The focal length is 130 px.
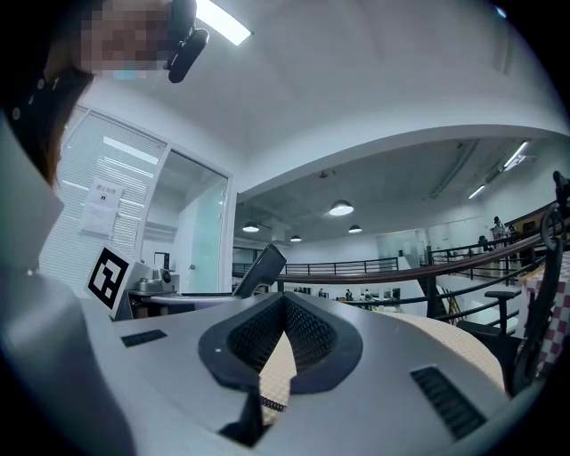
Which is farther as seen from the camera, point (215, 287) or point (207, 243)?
point (207, 243)

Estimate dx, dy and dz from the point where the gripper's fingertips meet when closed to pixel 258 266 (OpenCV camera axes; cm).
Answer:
(-2.4, -0.5, 5.0)

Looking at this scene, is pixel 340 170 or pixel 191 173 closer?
pixel 191 173

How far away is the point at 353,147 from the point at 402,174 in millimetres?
3410

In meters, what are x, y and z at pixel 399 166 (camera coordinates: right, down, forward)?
(3.098, -1.635, 2.765)

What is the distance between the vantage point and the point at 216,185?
1.821 m

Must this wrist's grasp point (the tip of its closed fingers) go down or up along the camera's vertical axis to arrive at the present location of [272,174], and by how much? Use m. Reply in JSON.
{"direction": "up", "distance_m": 0.726}

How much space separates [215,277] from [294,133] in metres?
2.197

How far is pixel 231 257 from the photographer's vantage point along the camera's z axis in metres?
1.674

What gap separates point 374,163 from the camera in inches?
110.53

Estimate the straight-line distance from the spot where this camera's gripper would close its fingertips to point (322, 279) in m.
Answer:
1.117

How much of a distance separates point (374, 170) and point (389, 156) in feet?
1.813

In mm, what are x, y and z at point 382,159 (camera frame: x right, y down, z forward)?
(2431, -1659, 2679)

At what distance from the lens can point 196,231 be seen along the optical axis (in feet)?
5.449

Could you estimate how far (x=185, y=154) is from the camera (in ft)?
4.234

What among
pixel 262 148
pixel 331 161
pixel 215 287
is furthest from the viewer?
pixel 262 148

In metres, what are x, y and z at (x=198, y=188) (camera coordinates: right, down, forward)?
(-1.172, -0.525, 1.610)

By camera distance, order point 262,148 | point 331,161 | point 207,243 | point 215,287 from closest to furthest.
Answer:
point 331,161
point 215,287
point 207,243
point 262,148

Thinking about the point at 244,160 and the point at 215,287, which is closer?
the point at 215,287

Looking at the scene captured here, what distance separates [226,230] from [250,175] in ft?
2.962

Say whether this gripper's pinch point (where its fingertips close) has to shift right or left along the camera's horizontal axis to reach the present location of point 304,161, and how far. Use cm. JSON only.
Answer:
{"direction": "right", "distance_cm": 23.0}

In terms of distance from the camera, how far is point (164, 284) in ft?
0.430

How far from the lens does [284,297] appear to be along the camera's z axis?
101 mm

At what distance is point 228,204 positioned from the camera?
1781 mm

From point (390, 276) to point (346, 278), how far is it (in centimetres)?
33.6

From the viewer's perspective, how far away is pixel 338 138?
1.225 meters

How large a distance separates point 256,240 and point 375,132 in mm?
5268
